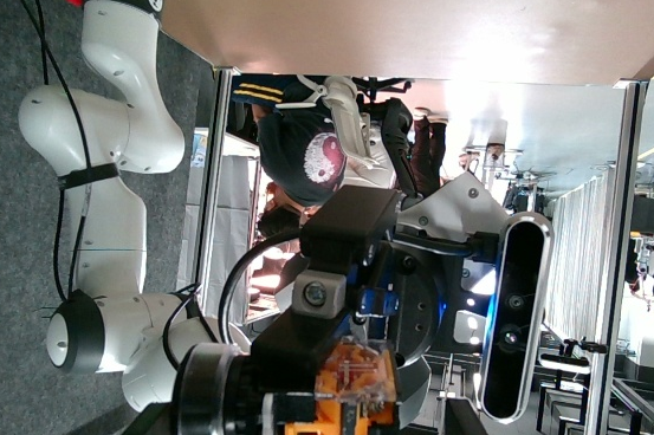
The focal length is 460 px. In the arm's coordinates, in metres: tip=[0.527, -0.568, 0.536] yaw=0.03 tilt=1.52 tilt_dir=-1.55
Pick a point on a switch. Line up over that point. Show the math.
Switch: at (343, 422)
Going straight down, the gripper lands at: (319, 336)
Offset right in the image ≈ 0.011 m
Offset up in the image ≈ 0.023 m, ignoring height (the point only appears below the landing spot because of the viewpoint)
Image right, in the arm's axes = (cos(yaw), sin(yaw)) = (cos(0.03), sin(0.03)) = (1.000, 0.030)
Image up, in the arm's axes = (-sin(yaw), cos(yaw)) = (-0.030, 1.000)
Move = offset right * image right + offset up * image up = 0.011 * (1.000, 0.030) + 0.023 * (-0.030, 1.000) = (0.010, 0.023) m
New position = tip + move = (0.527, -0.568) + (0.010, 0.023) = (0.537, -0.545) m
Distance to move = sqrt(0.010^2 + 0.023^2) = 0.025 m
Lined up before moving (within 0.02 m)? 0.025 >= 0.02, so no
